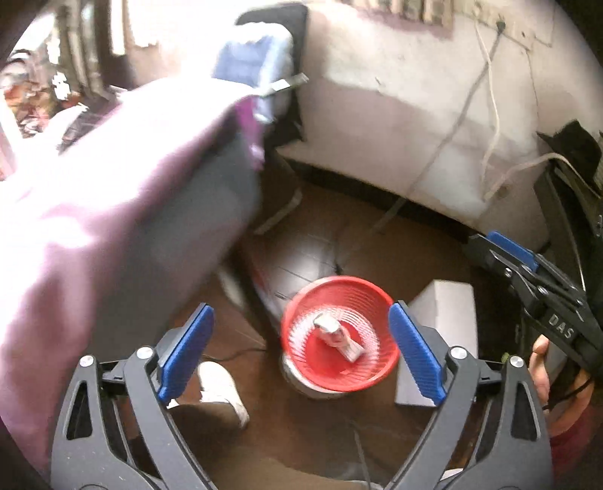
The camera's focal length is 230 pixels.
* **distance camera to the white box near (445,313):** 553 millimeters
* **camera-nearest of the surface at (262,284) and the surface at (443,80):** the surface at (262,284)
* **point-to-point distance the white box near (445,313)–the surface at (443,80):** 724 millimeters
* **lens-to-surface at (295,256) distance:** 1066 millimeters
